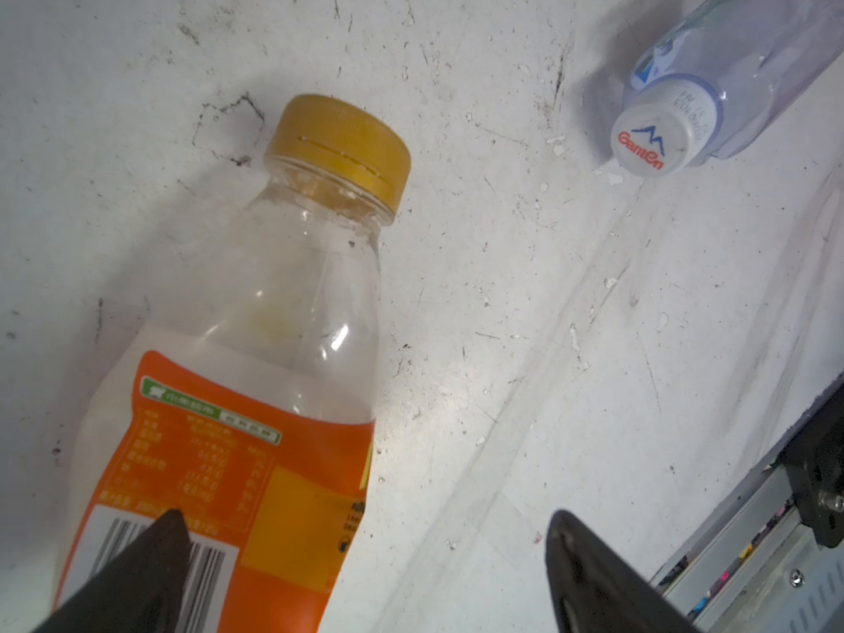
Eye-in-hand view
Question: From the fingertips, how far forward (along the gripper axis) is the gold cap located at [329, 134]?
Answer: approximately 2.1 inches

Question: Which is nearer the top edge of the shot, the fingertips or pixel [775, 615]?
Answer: the fingertips

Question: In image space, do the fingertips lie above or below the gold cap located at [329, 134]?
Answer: below

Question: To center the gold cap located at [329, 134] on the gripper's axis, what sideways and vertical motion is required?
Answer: left 0.4 inches; up 3.1 inches

